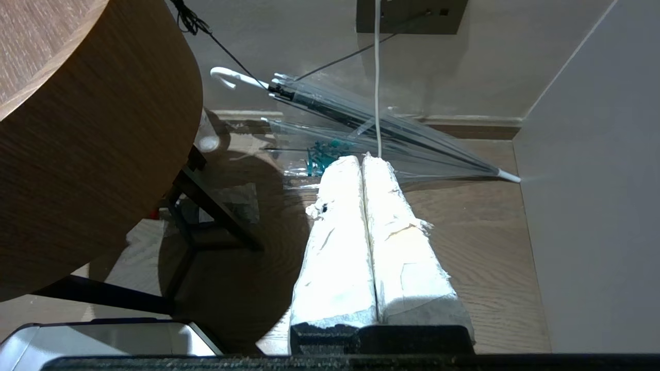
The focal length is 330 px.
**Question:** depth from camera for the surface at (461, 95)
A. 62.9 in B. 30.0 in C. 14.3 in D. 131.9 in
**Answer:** B

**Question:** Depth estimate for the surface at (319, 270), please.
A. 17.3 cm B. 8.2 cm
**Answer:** B

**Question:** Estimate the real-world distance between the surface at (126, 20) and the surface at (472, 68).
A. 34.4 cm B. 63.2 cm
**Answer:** B

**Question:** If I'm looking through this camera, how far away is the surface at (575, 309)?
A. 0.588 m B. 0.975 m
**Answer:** A

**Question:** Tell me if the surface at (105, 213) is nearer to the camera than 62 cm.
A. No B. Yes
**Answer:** B

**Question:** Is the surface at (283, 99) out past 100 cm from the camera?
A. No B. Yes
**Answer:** A

